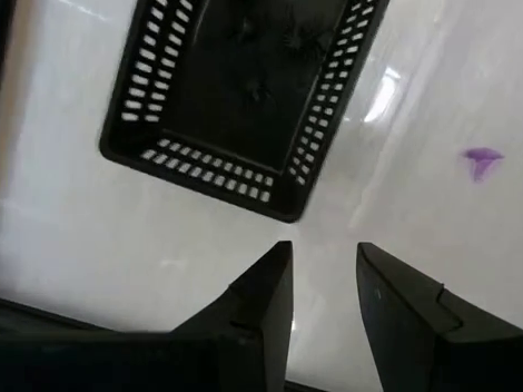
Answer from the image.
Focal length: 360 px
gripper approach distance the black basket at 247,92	14.0 cm.
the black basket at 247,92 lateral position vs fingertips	Left by 4.0 cm.
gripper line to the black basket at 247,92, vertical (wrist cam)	Up by 3.8 cm.
